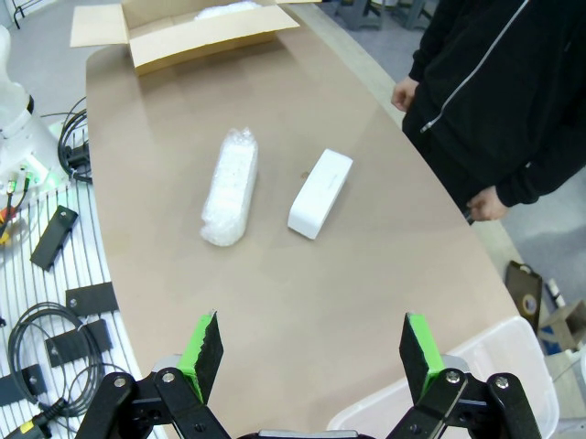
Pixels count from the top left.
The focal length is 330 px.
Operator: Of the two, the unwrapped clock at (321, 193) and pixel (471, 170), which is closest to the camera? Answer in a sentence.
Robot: Of the unwrapped clock at (321, 193) and pixel (471, 170), the shallower in depth is the unwrapped clock at (321, 193).
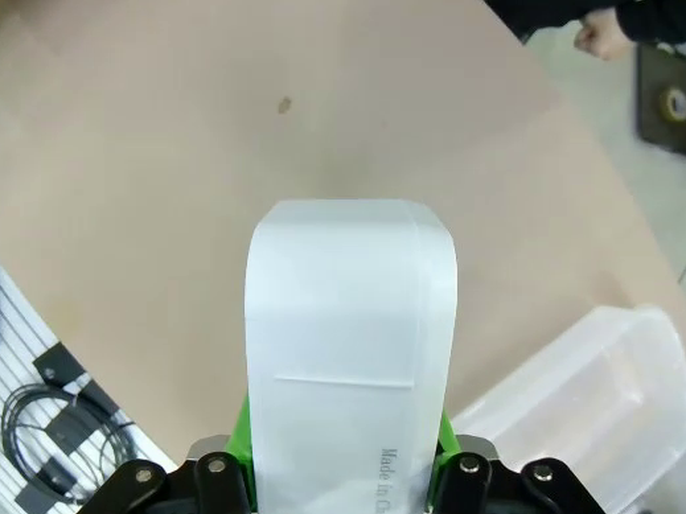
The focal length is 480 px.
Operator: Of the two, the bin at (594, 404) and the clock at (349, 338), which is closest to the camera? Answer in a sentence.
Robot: Of the bin at (594, 404) and the clock at (349, 338), the shallower in depth is the clock.
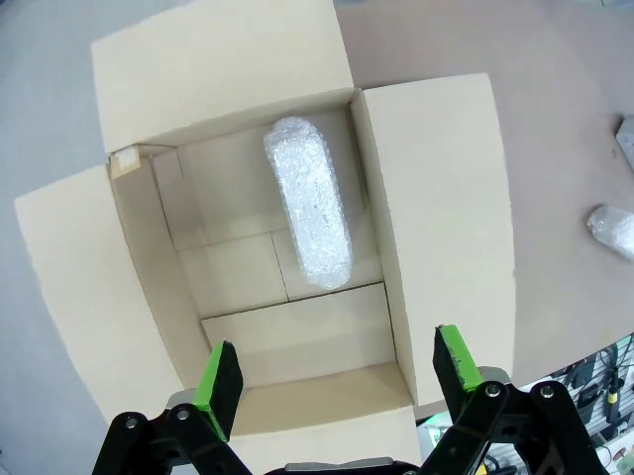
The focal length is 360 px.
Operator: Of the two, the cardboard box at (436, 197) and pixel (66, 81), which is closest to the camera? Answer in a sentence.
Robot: Of the cardboard box at (436, 197) and pixel (66, 81), the shallower in depth is the cardboard box at (436, 197).
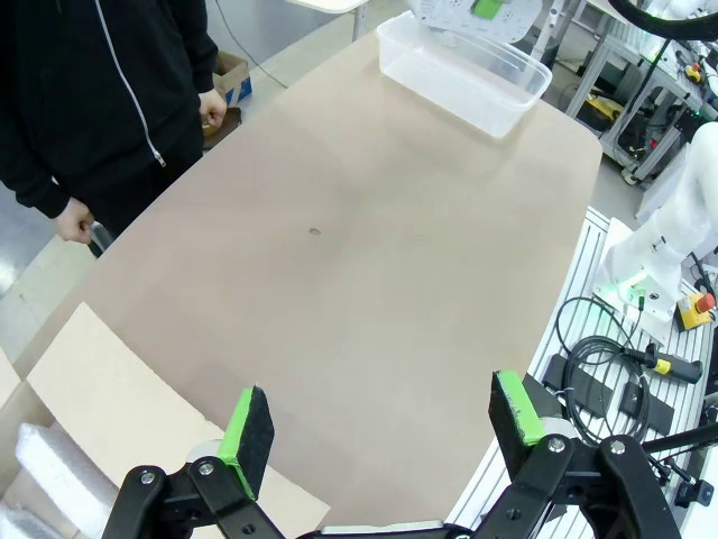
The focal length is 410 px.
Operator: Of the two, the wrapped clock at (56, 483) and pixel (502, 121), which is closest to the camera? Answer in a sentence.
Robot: Of the wrapped clock at (56, 483) and pixel (502, 121), the shallower in depth is the wrapped clock at (56, 483).
